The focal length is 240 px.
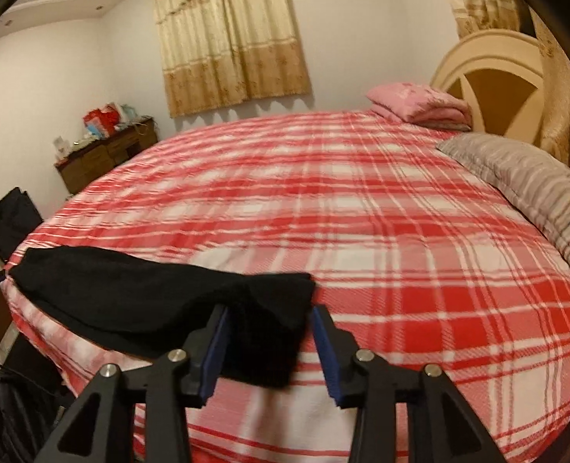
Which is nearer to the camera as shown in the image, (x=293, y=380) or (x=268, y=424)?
(x=268, y=424)

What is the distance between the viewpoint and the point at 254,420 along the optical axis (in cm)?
11.2

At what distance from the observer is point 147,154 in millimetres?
1131

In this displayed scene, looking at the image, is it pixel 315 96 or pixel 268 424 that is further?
pixel 315 96

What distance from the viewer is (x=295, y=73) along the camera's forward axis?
74.39 inches

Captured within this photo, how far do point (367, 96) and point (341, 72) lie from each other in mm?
875

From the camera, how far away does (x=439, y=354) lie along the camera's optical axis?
0.392 feet

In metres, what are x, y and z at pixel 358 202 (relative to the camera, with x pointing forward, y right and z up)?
(0.379, 0.121, 0.049)

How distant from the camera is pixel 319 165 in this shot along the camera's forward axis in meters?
0.55

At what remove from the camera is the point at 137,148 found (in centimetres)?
223.6

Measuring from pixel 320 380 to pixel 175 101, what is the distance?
2.86 meters

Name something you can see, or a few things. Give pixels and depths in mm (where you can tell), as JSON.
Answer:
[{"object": "plaid cover", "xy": [353, 217], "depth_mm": 333}, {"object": "striped grey pillow", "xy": [529, 187]}, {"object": "cream headboard", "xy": [488, 73]}, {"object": "pants", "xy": [120, 288], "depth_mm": 251}, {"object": "pink folded blanket", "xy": [419, 103], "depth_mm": 818}]

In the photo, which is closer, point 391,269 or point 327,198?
point 391,269

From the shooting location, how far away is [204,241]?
342 millimetres

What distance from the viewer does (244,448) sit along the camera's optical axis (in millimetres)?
95

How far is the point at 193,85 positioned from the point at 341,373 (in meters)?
2.75

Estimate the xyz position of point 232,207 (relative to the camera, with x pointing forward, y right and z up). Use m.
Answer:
(0.429, -0.096, 0.045)

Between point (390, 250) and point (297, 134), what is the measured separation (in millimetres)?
724
